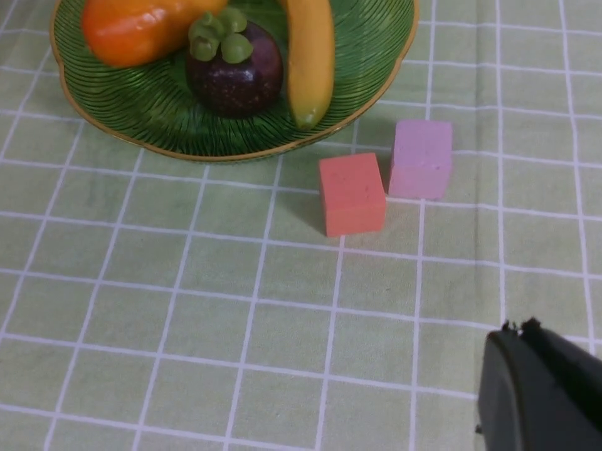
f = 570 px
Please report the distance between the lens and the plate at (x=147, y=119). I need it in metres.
About 0.403 m

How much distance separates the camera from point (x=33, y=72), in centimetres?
About 43.4 cm

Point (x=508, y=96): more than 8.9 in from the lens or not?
Yes

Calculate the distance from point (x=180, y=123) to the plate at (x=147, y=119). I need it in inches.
About 0.9 in

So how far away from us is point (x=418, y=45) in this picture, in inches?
About 16.9 in

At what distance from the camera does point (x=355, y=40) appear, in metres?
About 0.428 m

